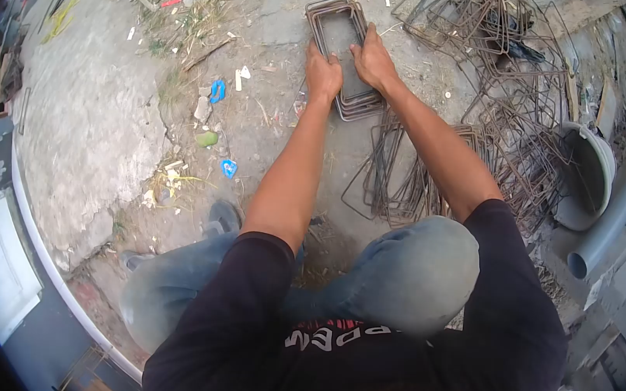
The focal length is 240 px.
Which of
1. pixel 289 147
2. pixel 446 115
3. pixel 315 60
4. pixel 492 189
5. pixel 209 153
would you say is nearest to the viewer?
pixel 492 189

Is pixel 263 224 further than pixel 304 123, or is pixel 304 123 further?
pixel 304 123

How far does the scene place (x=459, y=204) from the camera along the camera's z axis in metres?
0.29

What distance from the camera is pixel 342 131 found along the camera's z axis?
0.55 metres

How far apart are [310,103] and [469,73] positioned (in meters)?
0.42

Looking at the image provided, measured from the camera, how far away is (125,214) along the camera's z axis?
0.66 meters

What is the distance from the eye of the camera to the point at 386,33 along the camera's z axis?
0.45 metres

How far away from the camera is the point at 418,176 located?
0.55 metres

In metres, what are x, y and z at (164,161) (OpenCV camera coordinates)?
(-0.445, -0.093, 0.612)

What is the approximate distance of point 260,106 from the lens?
0.55 m

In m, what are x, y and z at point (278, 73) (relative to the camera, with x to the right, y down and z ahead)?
(-0.088, -0.291, 0.518)

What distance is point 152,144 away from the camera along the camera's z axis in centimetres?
58.8

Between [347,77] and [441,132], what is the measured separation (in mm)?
292

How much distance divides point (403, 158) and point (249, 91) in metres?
0.42

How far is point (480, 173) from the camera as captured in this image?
0.26m

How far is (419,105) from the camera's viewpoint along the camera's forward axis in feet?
1.07

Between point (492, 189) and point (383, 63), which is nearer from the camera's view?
point (492, 189)

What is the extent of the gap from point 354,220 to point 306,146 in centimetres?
31.1

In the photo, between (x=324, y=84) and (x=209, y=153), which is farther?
(x=209, y=153)

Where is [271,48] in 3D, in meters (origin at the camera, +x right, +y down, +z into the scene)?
(-0.105, -0.348, 0.491)

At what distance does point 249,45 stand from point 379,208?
52.0cm

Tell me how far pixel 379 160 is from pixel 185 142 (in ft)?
1.74

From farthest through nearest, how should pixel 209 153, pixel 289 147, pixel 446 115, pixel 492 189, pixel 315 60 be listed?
1. pixel 209 153
2. pixel 446 115
3. pixel 315 60
4. pixel 289 147
5. pixel 492 189
